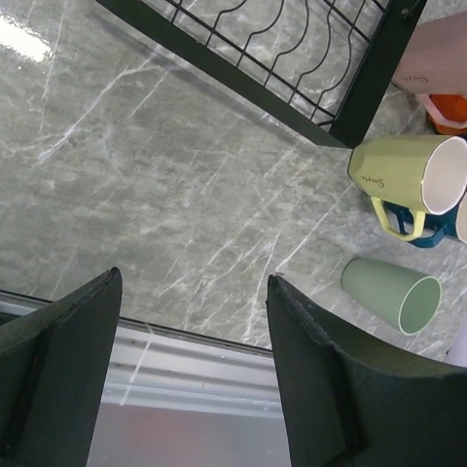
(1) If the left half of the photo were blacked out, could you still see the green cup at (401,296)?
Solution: Yes
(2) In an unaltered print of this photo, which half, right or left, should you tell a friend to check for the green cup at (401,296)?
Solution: Right
